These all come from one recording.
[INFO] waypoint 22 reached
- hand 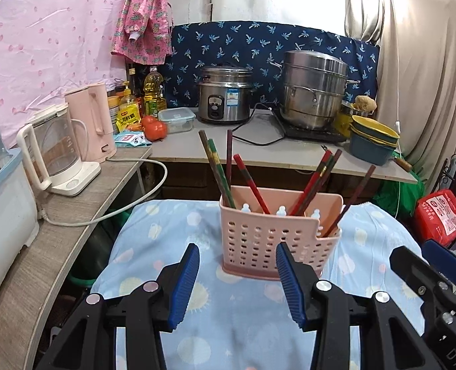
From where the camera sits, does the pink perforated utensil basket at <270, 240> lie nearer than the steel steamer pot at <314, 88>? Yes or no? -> yes
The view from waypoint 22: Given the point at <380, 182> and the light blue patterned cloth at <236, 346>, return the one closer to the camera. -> It looks like the light blue patterned cloth at <236, 346> is nearer.
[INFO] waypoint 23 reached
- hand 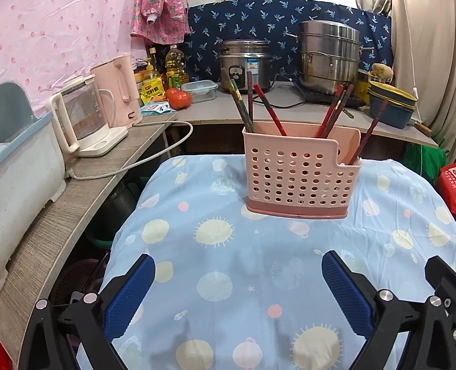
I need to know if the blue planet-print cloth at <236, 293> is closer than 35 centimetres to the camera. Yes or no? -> yes
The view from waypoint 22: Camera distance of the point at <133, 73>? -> It's about 82 centimetres away.
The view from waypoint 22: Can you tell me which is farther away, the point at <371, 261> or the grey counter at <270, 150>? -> The more distant is the grey counter at <270, 150>.
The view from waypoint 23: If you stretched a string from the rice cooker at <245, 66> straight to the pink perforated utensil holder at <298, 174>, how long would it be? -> It comes to 70 centimetres.
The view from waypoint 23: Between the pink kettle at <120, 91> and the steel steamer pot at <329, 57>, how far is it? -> Best guess: 75 centimetres.
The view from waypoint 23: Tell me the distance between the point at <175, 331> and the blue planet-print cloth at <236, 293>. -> Best guess: 10 centimetres.
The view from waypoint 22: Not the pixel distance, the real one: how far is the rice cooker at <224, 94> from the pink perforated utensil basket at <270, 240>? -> ~70 centimetres
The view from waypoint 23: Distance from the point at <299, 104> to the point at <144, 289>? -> 82 centimetres
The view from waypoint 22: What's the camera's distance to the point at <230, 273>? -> 34 centimetres.
